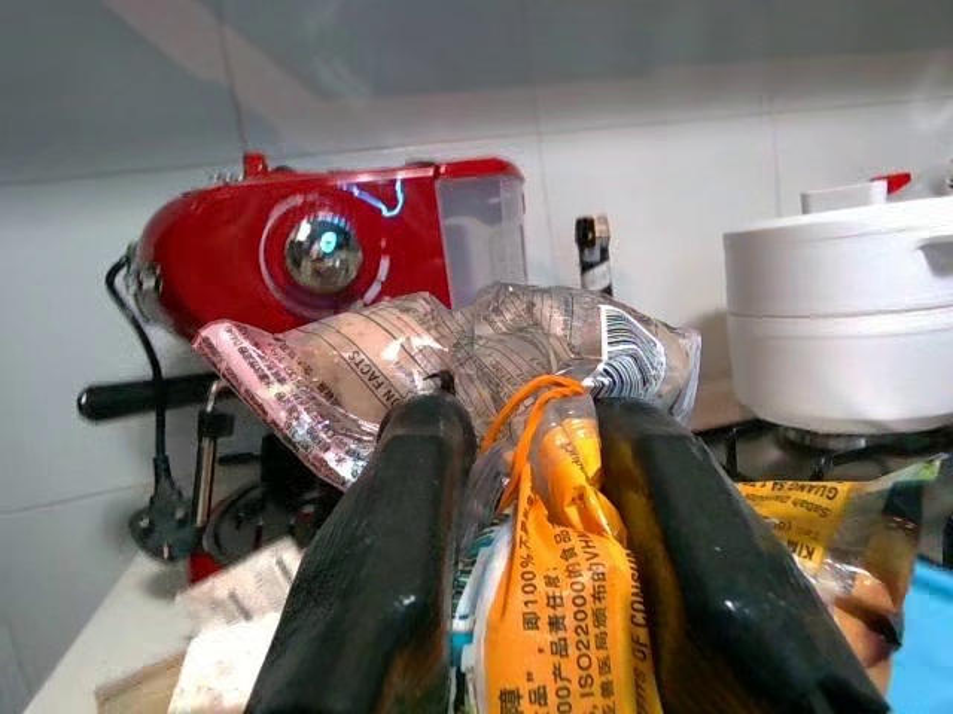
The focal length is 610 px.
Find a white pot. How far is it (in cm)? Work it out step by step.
Pixel: (871, 372)
Edge pixels: (840, 317), (843, 431)
Size in pixels = √((843 − 840)² + (431 − 317)²) = 114 px
Actual size ≈ 8.8 cm
Distance = focal length × actual size / size in pixels = 610 × 8.8 / 114 = 47.1 cm
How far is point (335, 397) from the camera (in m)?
0.122
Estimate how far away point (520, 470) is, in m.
0.087
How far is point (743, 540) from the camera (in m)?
0.063
